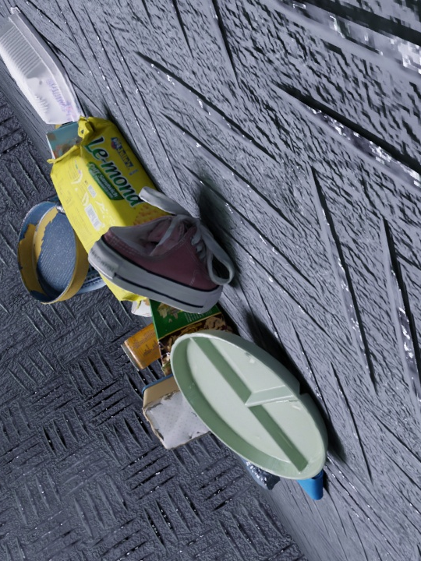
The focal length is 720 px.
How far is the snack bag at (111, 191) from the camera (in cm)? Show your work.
Opposite edges: (81, 116), (130, 226)
Real span parallel to the image plane: about 15.9 cm
Span in the image = sqrt((130 - 81)^2 + (226 - 116)^2) = 120 px
Distance = focal length * real span / span in the image = 720 * 15.9 / 120 = 95.4 cm
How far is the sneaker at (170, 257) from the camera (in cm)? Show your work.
Opposite edges: (110, 227), (210, 308)
Real span parallel to the image plane: about 13.6 cm
Span in the image = sqrt((210 - 110)^2 + (308 - 227)^2) = 129 px
Distance = focal length * real span / span in the image = 720 * 13.6 / 129 = 75.9 cm
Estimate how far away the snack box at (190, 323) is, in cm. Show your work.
Opposite edges: (155, 331), (233, 331)
Real span parallel to the image plane: about 11.4 cm
Span in the image = 233 - 155 = 78 px
Distance = focal length * real span / span in the image = 720 * 11.4 / 78 = 105.2 cm
